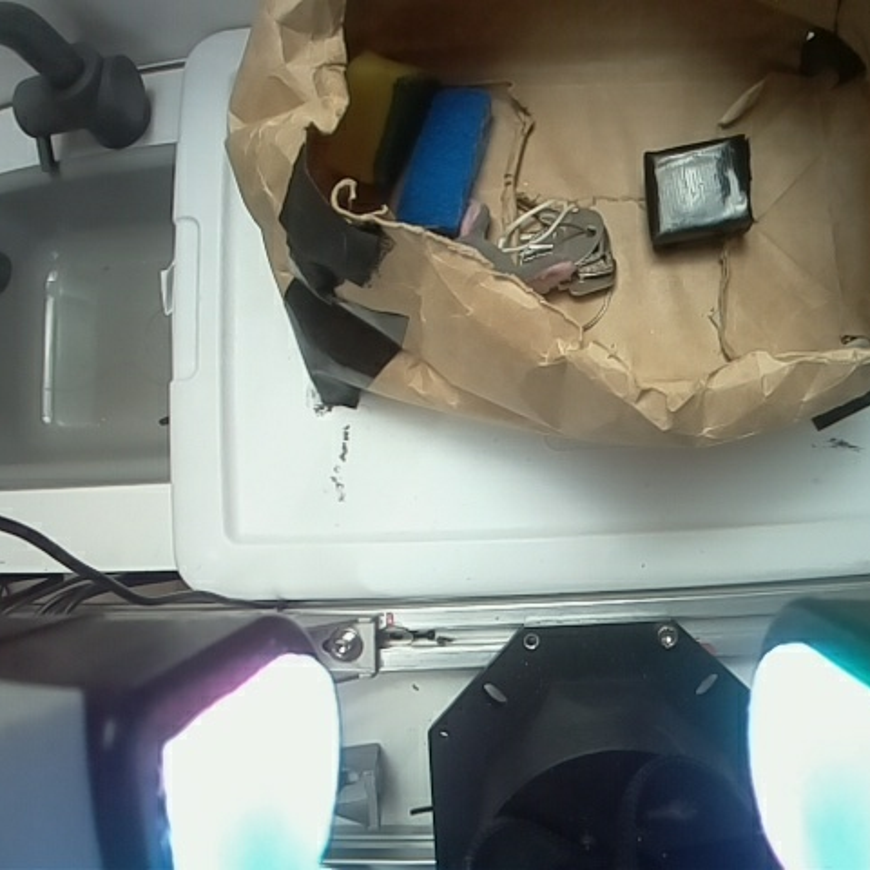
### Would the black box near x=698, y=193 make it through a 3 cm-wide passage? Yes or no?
No

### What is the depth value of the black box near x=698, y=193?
268 mm or so.

